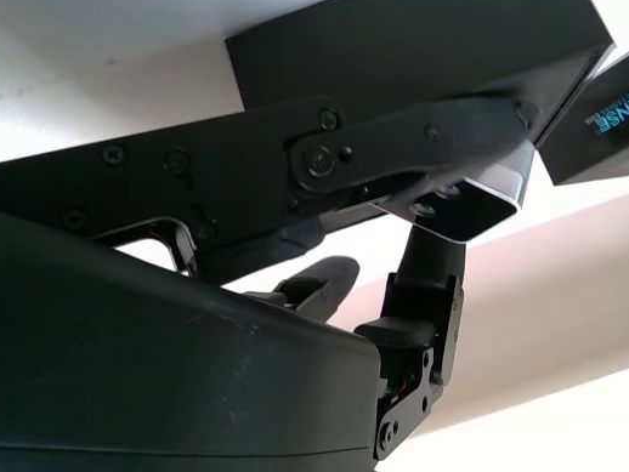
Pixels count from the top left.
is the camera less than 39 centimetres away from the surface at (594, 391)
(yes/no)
No
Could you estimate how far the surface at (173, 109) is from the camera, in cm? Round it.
14
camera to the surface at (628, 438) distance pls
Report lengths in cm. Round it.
87
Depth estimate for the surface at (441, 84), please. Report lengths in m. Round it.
0.11
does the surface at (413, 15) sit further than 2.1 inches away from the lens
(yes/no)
Yes
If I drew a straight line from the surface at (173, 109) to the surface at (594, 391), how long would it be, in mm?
956
